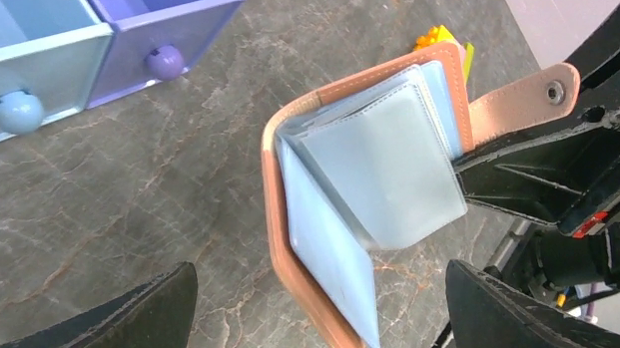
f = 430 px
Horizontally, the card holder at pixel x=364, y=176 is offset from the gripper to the right.
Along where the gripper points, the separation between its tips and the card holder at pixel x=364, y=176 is 2 in.
